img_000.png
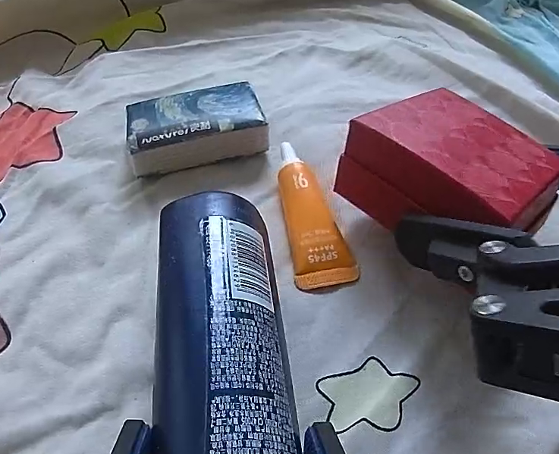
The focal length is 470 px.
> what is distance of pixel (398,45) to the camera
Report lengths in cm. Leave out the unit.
29.9
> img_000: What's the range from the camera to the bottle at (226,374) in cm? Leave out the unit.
10.5
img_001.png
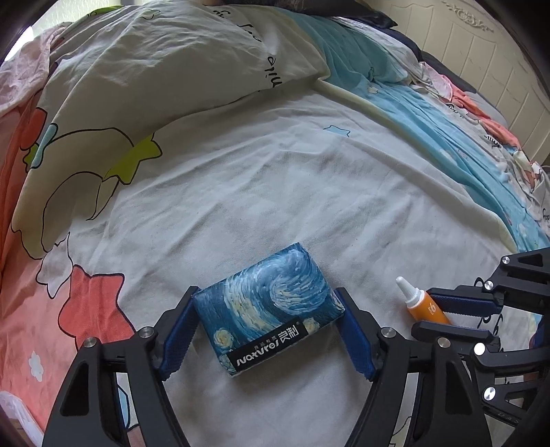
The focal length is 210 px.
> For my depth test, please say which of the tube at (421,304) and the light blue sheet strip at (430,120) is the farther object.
light blue sheet strip
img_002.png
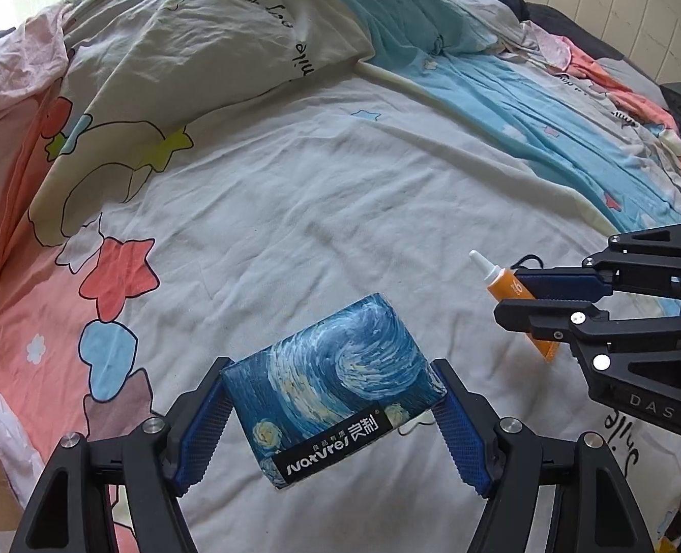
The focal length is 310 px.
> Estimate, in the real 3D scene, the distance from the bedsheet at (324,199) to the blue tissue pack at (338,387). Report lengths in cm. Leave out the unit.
16.8
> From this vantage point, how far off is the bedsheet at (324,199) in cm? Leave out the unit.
23.1
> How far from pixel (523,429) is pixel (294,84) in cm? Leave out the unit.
37.1
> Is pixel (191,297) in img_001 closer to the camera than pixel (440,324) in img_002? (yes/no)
Yes
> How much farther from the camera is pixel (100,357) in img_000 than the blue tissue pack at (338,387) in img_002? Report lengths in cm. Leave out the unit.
5.8
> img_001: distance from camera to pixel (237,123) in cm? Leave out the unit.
19.1
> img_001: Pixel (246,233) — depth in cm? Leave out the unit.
13.4
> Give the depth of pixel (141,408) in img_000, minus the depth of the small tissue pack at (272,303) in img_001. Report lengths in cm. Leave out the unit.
4.5
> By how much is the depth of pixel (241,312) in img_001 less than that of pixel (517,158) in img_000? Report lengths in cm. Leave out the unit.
6.6
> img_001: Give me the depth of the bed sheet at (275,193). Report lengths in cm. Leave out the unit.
15.0
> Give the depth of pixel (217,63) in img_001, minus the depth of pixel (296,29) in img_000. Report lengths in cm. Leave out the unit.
-17.1
